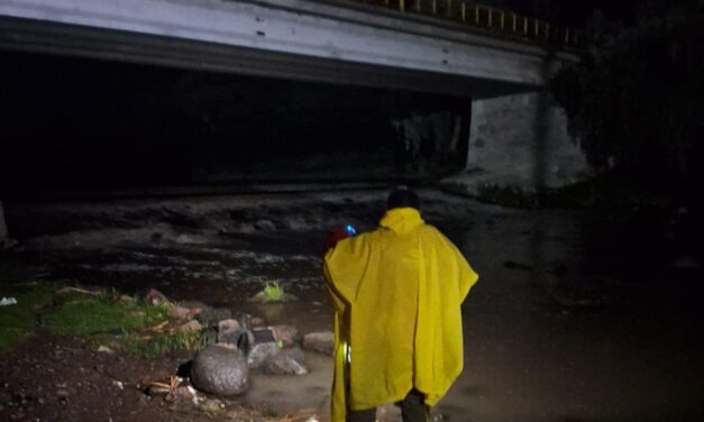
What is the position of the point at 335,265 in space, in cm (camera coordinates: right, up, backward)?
(-9, -28, -334)

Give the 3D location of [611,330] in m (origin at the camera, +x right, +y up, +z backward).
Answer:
(3.22, -1.48, -8.06)

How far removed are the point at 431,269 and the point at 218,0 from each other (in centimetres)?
1276

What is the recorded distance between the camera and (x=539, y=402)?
5.71 metres

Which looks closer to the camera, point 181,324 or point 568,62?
point 181,324

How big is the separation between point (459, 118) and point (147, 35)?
66.3ft

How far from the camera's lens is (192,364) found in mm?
5473

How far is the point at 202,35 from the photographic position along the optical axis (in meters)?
14.5

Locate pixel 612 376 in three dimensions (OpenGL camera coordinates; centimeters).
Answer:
(257, -163, -640)

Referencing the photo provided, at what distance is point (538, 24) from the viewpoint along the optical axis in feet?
79.3

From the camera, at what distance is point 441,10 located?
20.5 m

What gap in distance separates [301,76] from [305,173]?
14.6 meters

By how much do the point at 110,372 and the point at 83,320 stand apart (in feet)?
5.21

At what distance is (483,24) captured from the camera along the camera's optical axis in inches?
864

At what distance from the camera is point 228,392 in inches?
210

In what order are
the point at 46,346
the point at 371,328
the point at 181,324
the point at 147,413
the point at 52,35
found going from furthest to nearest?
the point at 52,35
the point at 181,324
the point at 46,346
the point at 147,413
the point at 371,328

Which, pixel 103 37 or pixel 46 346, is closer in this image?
pixel 46 346

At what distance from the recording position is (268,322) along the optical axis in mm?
7914

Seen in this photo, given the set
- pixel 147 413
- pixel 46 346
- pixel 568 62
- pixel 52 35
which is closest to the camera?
pixel 147 413

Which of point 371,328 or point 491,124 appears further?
point 491,124

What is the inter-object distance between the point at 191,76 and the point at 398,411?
116ft

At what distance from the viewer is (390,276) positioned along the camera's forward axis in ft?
10.9

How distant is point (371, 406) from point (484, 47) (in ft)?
66.8
